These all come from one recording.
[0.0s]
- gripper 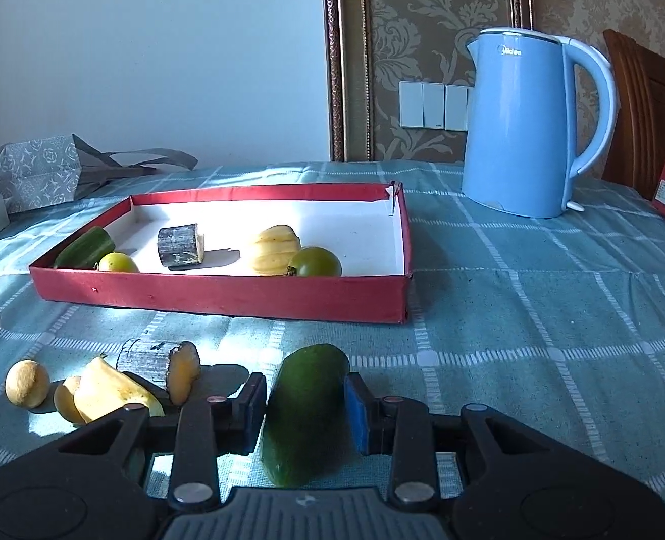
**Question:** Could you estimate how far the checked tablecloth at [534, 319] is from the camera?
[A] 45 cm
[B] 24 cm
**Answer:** B

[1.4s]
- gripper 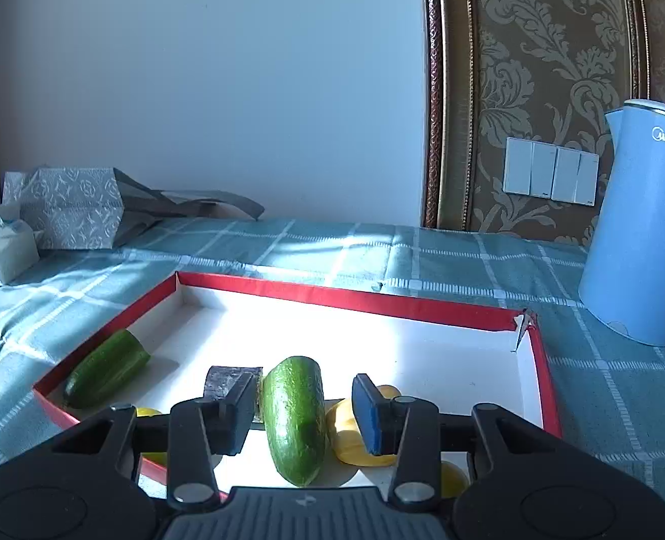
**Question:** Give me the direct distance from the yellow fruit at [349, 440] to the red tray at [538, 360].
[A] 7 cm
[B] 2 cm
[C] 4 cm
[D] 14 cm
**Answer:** D

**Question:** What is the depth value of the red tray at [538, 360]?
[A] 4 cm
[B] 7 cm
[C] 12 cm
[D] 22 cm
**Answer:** D

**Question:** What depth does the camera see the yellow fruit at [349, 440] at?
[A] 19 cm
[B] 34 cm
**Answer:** A

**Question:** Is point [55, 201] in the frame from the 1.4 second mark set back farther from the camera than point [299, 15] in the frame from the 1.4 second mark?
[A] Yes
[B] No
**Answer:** B

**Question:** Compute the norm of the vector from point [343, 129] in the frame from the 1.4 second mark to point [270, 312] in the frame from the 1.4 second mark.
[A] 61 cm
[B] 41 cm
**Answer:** B

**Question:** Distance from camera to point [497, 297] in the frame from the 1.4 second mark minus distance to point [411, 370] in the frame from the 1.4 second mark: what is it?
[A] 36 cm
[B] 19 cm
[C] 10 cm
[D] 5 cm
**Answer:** C

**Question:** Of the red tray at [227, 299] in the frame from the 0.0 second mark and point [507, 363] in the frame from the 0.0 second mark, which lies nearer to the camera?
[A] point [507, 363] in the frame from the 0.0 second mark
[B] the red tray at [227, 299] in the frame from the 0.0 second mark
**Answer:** A

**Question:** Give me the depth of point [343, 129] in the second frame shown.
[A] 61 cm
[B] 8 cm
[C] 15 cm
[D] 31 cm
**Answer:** A

